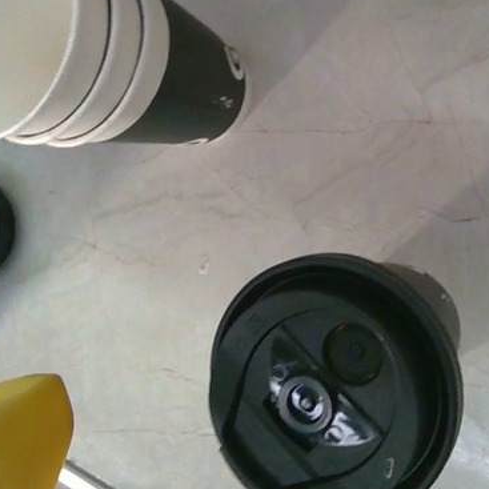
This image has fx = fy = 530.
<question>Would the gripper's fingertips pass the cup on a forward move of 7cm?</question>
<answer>No.</answer>
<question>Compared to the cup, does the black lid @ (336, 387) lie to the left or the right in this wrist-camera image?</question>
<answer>Right.</answer>
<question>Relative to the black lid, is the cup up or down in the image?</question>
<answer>Up.</answer>
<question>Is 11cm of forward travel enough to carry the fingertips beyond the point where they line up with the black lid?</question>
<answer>Yes.</answer>
